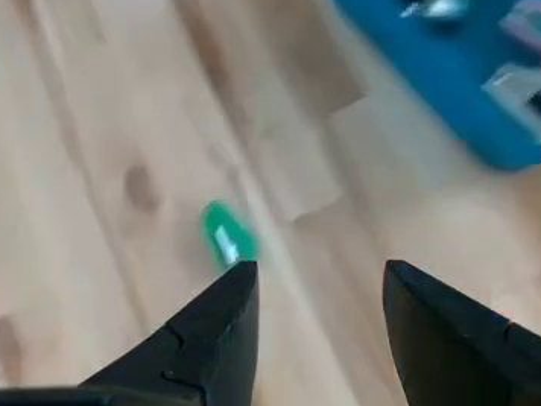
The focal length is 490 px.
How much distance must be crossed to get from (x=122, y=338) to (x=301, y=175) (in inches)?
5.54

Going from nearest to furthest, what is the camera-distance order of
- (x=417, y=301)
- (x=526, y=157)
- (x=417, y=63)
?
(x=417, y=301) < (x=526, y=157) < (x=417, y=63)

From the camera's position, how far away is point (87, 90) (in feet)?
1.068

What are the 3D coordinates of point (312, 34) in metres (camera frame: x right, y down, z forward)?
(0.027, -0.110, 0.318)

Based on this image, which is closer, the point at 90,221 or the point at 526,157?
the point at 526,157

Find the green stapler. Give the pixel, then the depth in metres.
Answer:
(228, 231), 0.277 metres

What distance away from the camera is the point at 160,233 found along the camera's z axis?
11.72 inches

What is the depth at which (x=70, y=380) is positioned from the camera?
0.283 meters

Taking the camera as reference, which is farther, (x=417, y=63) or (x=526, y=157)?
(x=417, y=63)

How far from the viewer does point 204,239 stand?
294mm

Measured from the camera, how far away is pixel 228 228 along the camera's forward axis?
0.911 feet

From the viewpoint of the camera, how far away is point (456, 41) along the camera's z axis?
0.303 metres

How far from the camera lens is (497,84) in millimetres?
279

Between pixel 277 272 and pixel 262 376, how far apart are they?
0.057m

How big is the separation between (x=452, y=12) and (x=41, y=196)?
0.917 feet

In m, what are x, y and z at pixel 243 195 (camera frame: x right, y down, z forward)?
(-0.016, -0.005, 0.298)

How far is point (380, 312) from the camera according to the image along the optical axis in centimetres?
27.3

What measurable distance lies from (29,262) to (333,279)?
0.184 meters
